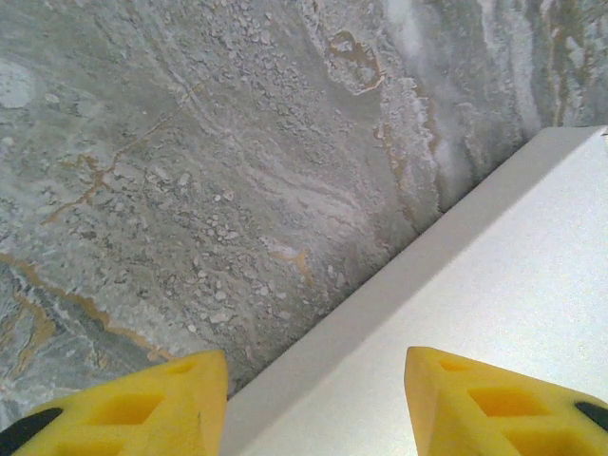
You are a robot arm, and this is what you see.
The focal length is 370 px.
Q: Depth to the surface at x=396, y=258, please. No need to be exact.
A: Around 14 cm
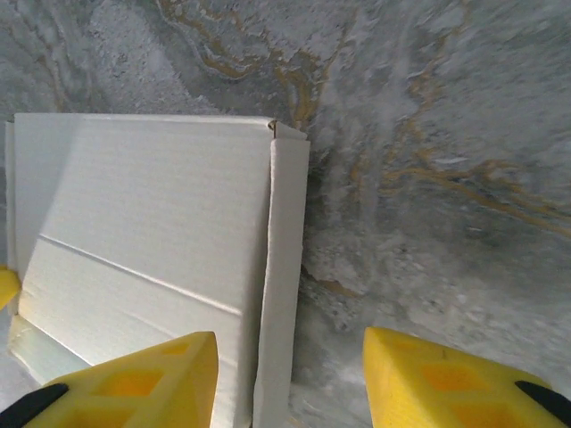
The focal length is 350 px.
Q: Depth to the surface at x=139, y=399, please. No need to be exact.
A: Around 6 cm
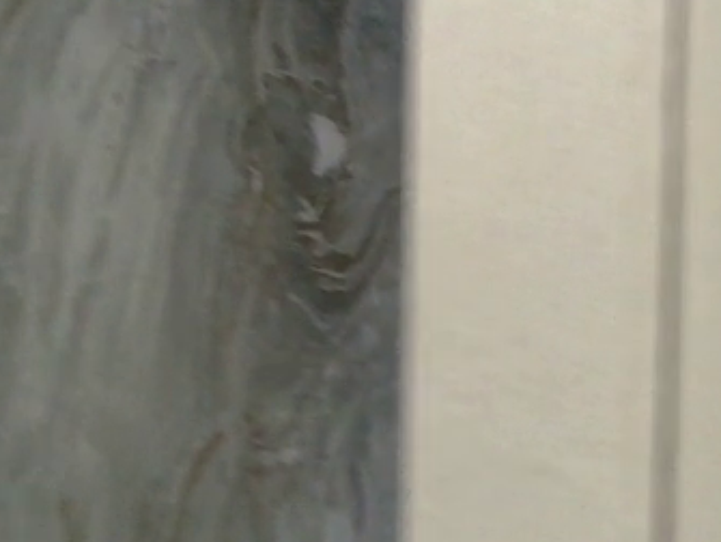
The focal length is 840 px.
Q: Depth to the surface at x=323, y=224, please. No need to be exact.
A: Around 29 cm
